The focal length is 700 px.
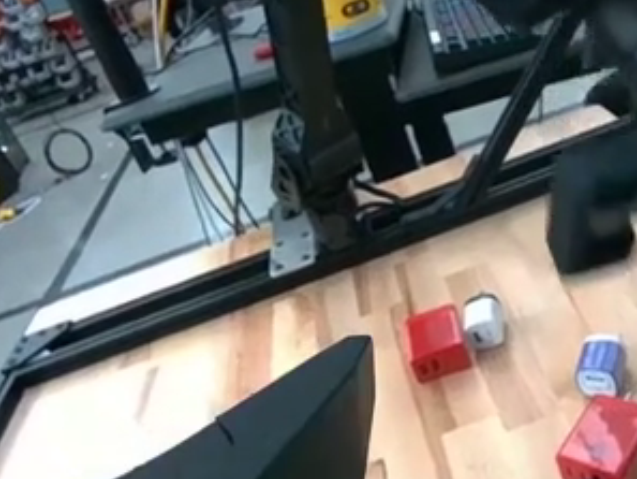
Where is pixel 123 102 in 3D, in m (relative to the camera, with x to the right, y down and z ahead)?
(-0.280, -0.204, 1.111)

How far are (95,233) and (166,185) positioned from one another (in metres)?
0.461

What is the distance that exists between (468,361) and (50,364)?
468 mm

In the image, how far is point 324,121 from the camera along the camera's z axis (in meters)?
0.671

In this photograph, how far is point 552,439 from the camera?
0.445m

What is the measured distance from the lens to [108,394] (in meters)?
0.726

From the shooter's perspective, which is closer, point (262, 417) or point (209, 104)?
point (262, 417)

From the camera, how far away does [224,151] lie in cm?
129.3

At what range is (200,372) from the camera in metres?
0.694

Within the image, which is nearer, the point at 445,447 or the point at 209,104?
the point at 445,447

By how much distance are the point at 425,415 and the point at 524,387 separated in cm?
7.7

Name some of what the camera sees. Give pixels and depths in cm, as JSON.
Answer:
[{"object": "table", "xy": [513, 426], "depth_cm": 46.8}]

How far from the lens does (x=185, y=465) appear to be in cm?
6.9

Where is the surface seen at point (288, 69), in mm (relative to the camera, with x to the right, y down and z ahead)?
(-23, -147, 623)

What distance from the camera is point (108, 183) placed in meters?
4.555

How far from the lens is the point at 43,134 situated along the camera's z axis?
5809mm

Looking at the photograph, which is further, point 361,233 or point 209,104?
point 209,104

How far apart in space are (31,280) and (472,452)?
3.489 m
